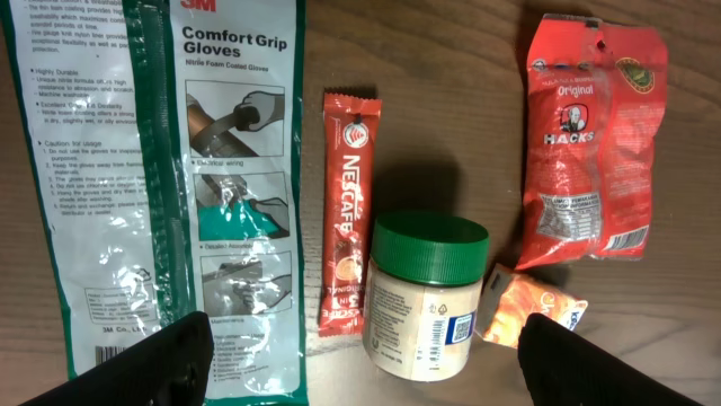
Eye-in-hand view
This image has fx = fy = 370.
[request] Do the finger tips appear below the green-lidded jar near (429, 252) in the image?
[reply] Yes.
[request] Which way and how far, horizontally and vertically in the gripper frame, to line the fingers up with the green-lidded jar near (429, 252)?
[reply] 3.4 cm right and 3.0 cm down.
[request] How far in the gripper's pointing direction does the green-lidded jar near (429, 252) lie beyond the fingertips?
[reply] 8.3 cm.
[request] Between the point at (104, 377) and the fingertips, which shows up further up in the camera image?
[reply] The fingertips.
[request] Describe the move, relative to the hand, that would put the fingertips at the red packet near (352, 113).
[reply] 0.6 cm left, 2.6 cm up and 14.0 cm forward.
